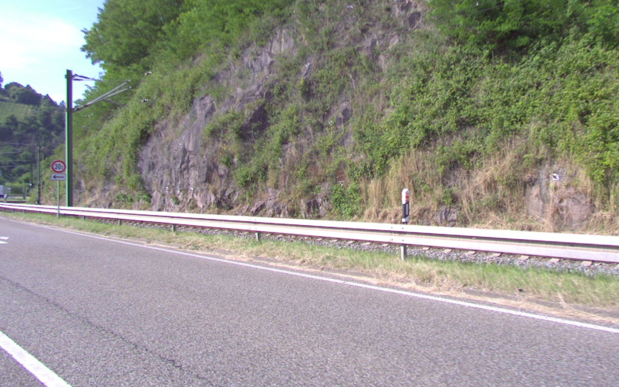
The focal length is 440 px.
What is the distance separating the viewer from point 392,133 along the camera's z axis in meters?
17.4

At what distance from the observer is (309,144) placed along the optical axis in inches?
848

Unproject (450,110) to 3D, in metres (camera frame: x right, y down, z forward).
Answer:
(5.26, -3.00, 15.87)

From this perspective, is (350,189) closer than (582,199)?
No

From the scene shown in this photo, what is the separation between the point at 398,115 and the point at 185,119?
17.8 meters

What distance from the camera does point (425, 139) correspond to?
1694cm

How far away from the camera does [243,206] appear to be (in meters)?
23.8

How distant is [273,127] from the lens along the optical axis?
902 inches

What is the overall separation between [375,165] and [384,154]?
0.62 meters

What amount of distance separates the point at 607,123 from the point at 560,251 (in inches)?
355

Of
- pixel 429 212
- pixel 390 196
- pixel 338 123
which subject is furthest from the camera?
pixel 338 123

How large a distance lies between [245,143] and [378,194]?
9.54 meters

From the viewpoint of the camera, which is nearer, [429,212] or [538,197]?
[538,197]

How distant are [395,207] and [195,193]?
14.8 m

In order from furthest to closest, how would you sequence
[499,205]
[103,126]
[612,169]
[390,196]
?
[103,126]
[390,196]
[499,205]
[612,169]

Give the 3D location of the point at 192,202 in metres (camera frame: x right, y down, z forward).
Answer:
(-7.12, 0.54, 27.62)

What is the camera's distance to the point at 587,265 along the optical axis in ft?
25.4

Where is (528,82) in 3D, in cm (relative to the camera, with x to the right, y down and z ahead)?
(753, -373, 1440)

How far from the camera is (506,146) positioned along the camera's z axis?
1461 cm

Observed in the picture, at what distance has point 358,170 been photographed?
61.0ft

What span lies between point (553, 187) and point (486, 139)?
118 inches

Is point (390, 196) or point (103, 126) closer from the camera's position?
point (390, 196)

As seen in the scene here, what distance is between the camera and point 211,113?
89.6 feet
